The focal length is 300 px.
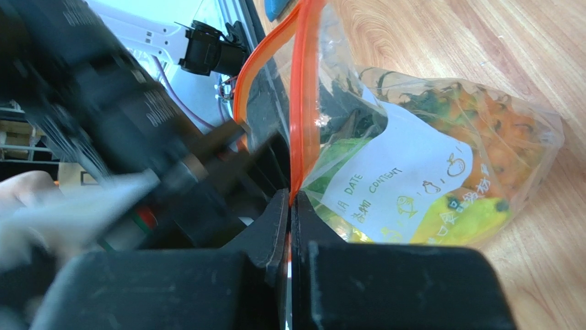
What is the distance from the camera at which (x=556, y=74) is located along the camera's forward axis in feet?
0.820

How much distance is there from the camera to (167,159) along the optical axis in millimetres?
142

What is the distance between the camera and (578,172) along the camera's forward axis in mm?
237

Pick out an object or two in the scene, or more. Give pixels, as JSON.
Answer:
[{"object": "zip-top bag", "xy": [405, 179]}, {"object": "zipper", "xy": [297, 103]}]

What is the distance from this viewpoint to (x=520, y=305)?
0.259 metres

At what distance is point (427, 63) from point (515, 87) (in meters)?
0.093

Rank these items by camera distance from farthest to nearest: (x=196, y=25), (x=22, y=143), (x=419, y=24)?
(x=22, y=143) → (x=196, y=25) → (x=419, y=24)

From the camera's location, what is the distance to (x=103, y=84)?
0.448 feet

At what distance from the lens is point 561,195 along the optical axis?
0.243m

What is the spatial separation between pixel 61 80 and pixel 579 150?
1.166ft

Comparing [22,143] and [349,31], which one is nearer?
[349,31]

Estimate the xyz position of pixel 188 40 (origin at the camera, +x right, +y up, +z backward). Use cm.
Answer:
(-17.1, 21.0, -49.9)

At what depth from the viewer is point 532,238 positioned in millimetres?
256

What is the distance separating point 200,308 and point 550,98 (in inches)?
13.01

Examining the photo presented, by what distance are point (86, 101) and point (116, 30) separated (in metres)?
0.366

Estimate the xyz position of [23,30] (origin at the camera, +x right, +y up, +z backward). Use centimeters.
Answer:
(-11.6, 5.8, -12.7)

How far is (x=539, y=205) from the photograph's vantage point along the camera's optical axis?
25.3 cm

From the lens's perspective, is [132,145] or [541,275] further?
[541,275]
